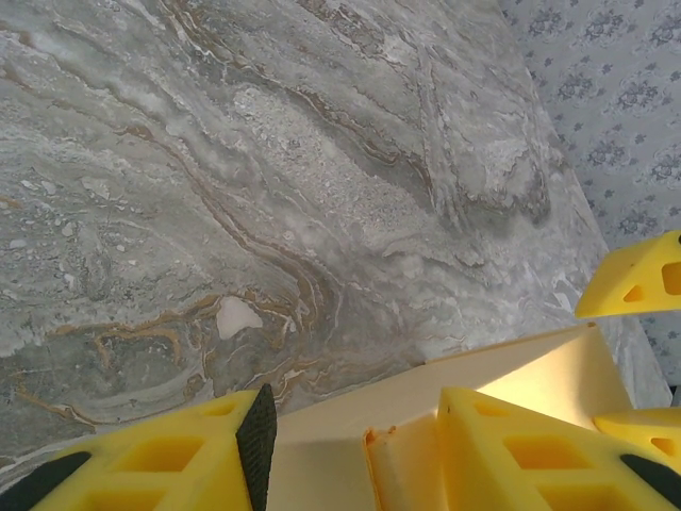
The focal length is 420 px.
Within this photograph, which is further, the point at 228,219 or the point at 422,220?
the point at 422,220

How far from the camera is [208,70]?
21.7 centimetres

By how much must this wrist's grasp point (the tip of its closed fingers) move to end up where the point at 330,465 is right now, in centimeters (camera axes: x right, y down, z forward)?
(-0.5, 1.7, 1.0)

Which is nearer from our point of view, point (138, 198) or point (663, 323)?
point (138, 198)

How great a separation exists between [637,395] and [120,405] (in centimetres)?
54.6

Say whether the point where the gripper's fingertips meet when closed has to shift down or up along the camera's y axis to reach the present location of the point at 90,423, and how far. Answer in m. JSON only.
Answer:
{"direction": "down", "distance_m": 0.020}

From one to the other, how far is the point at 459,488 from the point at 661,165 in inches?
26.80

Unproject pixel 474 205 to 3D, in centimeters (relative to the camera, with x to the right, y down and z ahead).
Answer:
(11.1, -4.3, 36.2)

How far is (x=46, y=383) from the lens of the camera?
0.434ft

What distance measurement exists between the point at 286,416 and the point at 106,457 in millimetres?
121

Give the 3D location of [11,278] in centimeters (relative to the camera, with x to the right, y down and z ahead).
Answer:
(-10.9, 0.7, 13.5)

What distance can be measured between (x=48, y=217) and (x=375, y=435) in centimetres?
13.7

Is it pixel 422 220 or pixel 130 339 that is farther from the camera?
pixel 422 220

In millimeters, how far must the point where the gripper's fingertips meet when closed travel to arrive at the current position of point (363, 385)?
129

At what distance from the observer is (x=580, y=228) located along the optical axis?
1.754ft

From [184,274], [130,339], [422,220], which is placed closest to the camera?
[130,339]

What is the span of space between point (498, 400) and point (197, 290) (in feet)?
0.434

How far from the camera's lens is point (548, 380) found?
0.134m

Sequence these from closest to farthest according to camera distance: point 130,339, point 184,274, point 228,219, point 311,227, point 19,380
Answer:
point 19,380 < point 130,339 < point 184,274 < point 228,219 < point 311,227

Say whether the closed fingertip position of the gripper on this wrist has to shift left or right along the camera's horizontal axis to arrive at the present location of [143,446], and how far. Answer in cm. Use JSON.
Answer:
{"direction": "left", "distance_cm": 3.5}

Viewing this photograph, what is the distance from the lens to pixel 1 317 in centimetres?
13.0

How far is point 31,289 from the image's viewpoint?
5.42 inches

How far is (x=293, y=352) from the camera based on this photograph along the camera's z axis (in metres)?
0.196

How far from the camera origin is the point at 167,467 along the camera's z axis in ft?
0.223

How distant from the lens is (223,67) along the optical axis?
0.736 ft

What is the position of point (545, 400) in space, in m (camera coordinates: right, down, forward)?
(0.062, 0.045, 0.129)

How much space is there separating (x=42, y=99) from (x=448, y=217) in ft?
0.859
